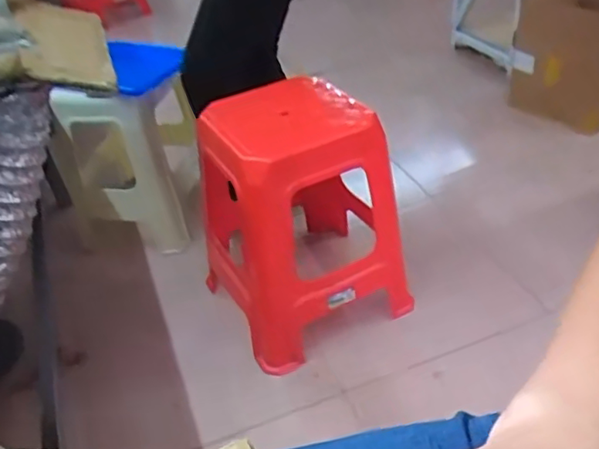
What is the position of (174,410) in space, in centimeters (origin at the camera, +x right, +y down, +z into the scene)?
(-25.0, 37.0, 119.6)

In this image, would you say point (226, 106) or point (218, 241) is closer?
point (226, 106)

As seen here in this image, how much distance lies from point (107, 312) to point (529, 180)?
3.728ft

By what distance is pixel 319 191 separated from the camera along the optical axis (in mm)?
1468

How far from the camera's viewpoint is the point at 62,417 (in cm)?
115.2

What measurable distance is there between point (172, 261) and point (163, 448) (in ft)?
1.62

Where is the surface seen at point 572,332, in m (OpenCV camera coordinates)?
(0.130, 0.051, 0.286)

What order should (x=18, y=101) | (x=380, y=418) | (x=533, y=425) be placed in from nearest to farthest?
1. (x=533, y=425)
2. (x=18, y=101)
3. (x=380, y=418)

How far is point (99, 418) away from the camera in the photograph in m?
1.16

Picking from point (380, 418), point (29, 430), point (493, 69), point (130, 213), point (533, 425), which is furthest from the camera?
point (493, 69)

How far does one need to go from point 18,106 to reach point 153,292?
57.8 cm

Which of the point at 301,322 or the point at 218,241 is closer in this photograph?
the point at 301,322

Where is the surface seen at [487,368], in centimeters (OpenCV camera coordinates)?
(38.1, 29.2, 121.6)

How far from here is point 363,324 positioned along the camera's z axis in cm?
129.4

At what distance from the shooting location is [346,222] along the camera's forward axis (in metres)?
1.57

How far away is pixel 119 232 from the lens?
1.68 m

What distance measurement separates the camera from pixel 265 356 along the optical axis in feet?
4.12

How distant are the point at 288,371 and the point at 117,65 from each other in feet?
3.12

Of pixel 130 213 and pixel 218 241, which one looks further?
pixel 130 213

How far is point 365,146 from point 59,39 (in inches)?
23.01

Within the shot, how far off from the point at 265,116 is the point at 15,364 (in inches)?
30.98

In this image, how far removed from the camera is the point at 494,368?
121.4cm

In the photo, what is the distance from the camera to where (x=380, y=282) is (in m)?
1.27
